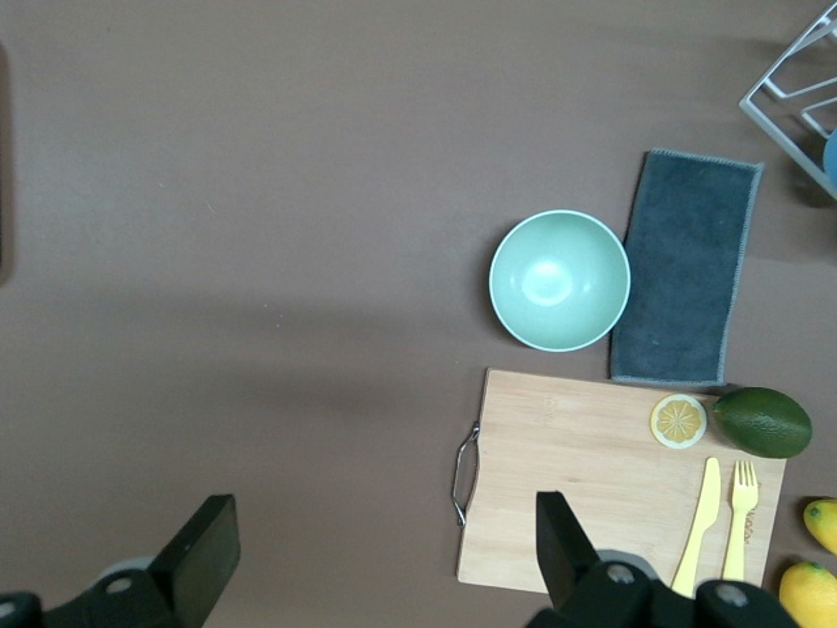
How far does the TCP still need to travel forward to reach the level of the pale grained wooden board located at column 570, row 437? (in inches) 14.0 inches
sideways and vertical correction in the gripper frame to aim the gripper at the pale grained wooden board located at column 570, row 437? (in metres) Right by 0.171 metres / down by 0.110 metres
